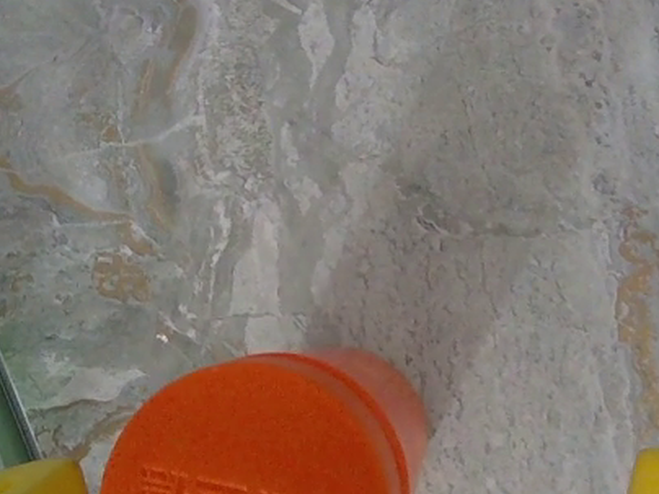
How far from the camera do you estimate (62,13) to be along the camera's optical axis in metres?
0.254

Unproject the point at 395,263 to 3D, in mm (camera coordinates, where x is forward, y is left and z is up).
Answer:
(214, -22, -5)

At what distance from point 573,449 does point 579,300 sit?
4.6 centimetres

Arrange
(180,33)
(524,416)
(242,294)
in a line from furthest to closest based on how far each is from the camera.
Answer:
1. (180,33)
2. (242,294)
3. (524,416)

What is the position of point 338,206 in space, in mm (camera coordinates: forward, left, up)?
(221, -3, 14)

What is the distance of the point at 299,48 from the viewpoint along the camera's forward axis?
23.3 centimetres

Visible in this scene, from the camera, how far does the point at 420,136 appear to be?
220 mm

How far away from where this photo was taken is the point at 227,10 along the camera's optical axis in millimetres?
241

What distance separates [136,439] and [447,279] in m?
0.120

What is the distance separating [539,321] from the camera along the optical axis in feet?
0.667

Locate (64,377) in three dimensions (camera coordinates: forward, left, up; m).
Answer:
(0.230, 0.094, -0.047)

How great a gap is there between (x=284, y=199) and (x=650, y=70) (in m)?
0.131

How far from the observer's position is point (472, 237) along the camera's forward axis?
21.1 centimetres

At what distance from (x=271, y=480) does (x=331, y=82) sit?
0.153 meters

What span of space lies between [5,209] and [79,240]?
0.111ft

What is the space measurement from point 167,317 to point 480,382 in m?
0.110

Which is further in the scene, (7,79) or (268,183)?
(7,79)

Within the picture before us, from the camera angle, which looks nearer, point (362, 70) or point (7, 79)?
point (362, 70)

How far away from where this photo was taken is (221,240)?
8.93 inches

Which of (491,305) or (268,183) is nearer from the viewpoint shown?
(491,305)

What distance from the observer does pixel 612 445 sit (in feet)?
0.636

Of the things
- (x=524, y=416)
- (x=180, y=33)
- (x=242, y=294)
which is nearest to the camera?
(x=524, y=416)

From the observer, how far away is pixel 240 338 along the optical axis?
22.0 cm
